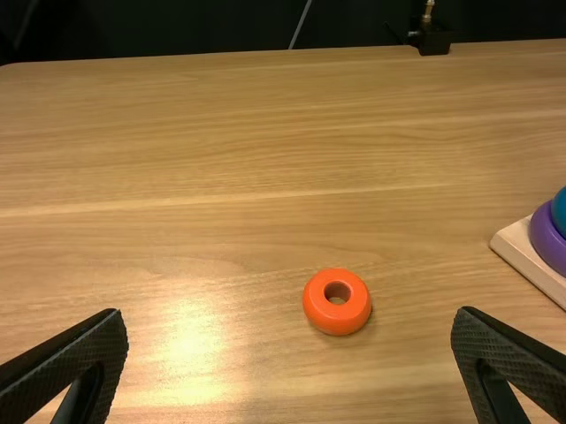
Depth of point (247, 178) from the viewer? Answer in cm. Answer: 32.7 centimeters.
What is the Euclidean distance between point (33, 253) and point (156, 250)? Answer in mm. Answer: 97 millimeters.
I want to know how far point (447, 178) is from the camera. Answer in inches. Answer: 12.7 inches.
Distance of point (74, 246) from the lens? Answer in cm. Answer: 27.1 centimeters.
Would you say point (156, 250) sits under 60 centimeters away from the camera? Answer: Yes.
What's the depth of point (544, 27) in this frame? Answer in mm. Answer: 631 millimeters.
